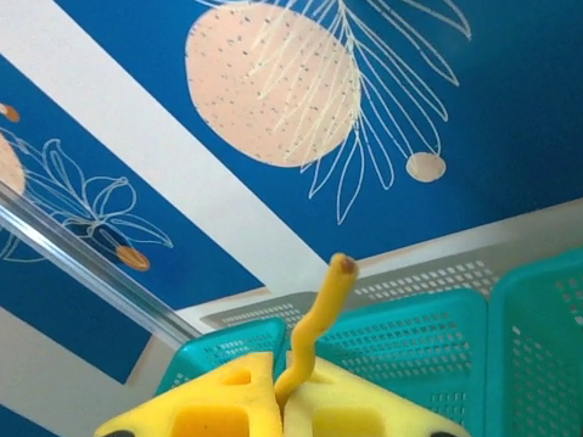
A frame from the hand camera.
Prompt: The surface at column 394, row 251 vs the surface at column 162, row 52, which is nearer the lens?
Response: surface at column 162, row 52

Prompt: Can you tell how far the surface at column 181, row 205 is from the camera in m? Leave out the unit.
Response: 0.605

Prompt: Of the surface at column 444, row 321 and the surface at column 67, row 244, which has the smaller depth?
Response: surface at column 444, row 321

